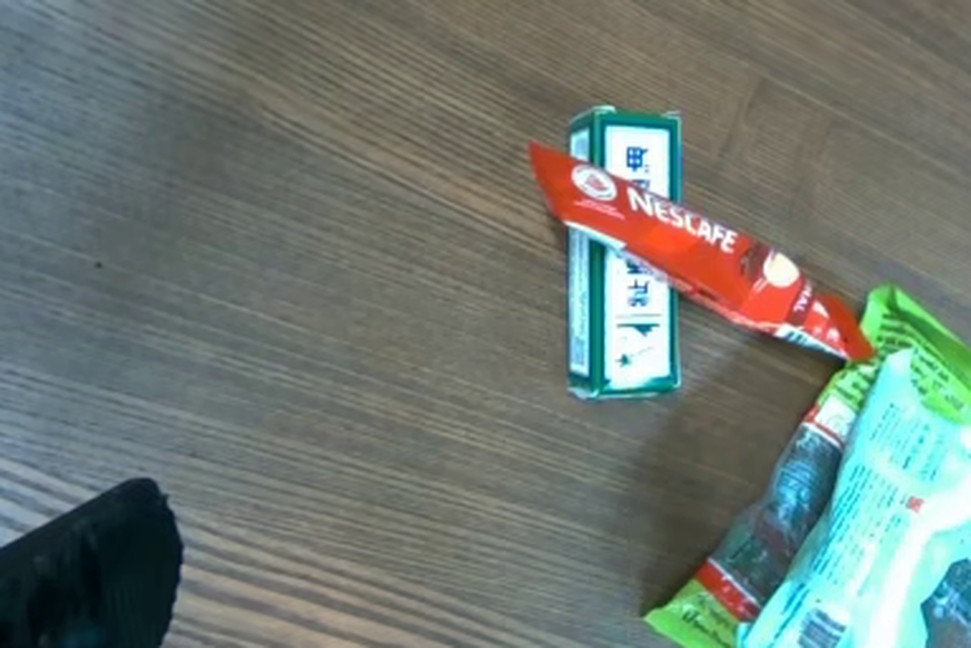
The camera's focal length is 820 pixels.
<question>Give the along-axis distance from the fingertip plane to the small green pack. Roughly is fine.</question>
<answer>About 0.16 metres, forward only.</answer>
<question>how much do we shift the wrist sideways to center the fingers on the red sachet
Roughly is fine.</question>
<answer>From here, 0.03 metres right.</answer>
